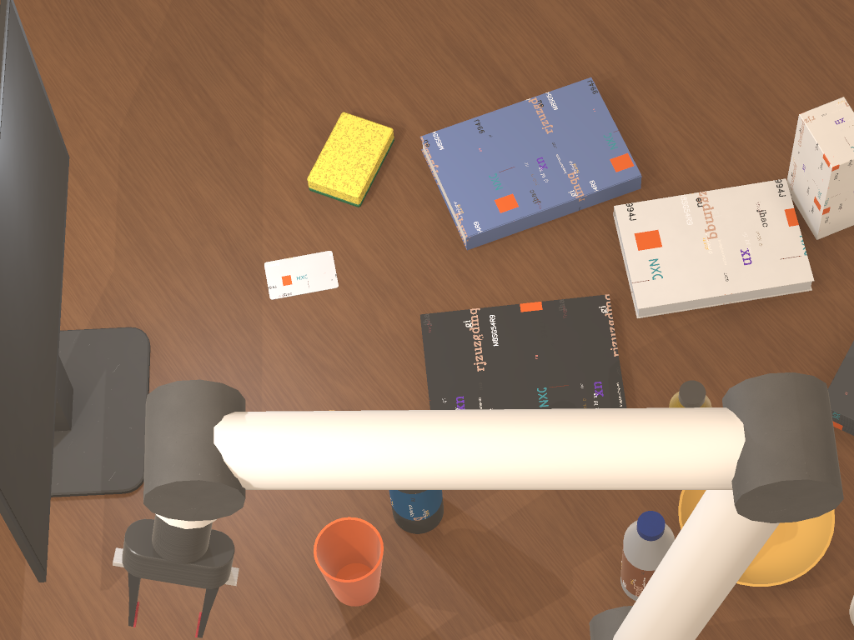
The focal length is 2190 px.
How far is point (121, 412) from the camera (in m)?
2.622
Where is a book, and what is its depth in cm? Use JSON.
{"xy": [529, 163], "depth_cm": 273.5}
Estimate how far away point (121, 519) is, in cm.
256.6
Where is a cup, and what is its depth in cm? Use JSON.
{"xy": [350, 559], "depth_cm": 251.4}
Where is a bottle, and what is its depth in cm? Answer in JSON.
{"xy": [644, 551], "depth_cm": 237.5}
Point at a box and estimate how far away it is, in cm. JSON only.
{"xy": [824, 167], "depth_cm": 257.6}
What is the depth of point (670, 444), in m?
1.846
